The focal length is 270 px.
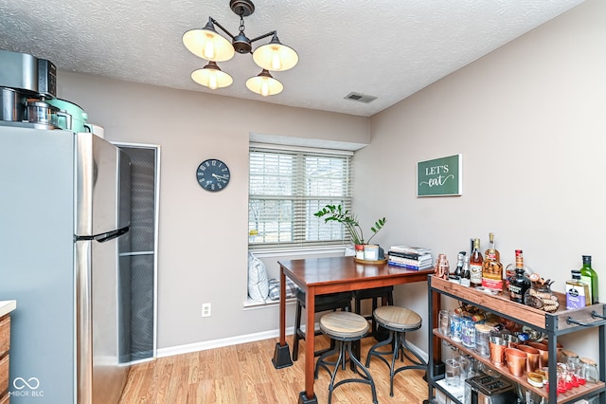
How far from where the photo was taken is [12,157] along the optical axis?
4.22 feet

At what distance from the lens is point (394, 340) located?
2.30m

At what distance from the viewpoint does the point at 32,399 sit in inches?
51.8

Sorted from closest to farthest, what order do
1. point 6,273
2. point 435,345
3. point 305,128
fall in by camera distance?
point 6,273 < point 435,345 < point 305,128

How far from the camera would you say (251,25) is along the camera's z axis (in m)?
1.60

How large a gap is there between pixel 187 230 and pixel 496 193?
2.56m

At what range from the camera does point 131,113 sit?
7.79 feet

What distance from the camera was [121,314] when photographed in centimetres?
202

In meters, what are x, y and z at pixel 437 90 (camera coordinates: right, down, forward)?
(1.16, -0.96, 2.31)

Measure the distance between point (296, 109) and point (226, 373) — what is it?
2617 mm

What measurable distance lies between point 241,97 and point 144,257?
177 centimetres

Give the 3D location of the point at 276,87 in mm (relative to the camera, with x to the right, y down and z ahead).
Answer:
(-160, -700, 1645)

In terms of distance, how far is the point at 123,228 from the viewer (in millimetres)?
1990

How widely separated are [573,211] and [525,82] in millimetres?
834

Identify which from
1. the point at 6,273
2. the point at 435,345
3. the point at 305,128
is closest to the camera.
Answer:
the point at 6,273

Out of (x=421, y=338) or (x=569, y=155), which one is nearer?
(x=569, y=155)

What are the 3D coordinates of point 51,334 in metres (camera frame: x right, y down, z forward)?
(-1.25, 0.66, 1.33)

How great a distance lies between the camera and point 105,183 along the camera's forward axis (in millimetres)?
1579

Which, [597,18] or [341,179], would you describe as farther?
[341,179]

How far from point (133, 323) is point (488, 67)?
136 inches

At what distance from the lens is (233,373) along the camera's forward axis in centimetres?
224

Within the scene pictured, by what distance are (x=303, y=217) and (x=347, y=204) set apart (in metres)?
0.67

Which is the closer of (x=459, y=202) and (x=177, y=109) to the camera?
(x=459, y=202)
